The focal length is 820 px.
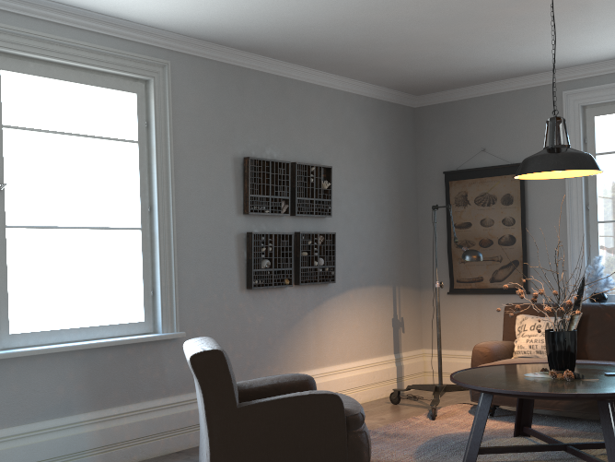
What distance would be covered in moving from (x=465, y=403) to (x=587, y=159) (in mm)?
2578

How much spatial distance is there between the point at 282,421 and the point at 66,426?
1.42 m

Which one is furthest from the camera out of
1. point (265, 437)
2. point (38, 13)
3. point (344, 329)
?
point (344, 329)

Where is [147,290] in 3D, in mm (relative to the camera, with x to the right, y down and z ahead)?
(-1034, 387, 5229)

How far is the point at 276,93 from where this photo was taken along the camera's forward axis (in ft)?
20.7

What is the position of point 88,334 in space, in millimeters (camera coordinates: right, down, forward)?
(-1320, 622, 4847)

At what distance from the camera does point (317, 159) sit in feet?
21.8

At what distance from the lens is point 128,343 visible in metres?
4.95

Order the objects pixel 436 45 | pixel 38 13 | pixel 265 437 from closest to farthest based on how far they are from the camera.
1. pixel 265 437
2. pixel 38 13
3. pixel 436 45

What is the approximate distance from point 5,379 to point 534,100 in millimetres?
4957

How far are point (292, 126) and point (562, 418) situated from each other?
297 cm

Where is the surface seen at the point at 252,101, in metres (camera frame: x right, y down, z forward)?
(-0.41, -0.95, 6.08)

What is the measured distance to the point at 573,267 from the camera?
6.91m

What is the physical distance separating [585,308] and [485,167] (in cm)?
168

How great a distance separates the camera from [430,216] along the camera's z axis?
7781 mm

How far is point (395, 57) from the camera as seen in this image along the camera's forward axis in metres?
6.31

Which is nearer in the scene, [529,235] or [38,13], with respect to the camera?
[38,13]

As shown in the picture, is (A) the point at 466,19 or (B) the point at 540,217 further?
(B) the point at 540,217

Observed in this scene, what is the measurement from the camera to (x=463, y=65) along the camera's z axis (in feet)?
21.8

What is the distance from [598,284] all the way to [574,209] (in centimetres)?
66

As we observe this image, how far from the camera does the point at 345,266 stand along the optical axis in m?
6.90

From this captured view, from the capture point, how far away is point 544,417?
6045mm
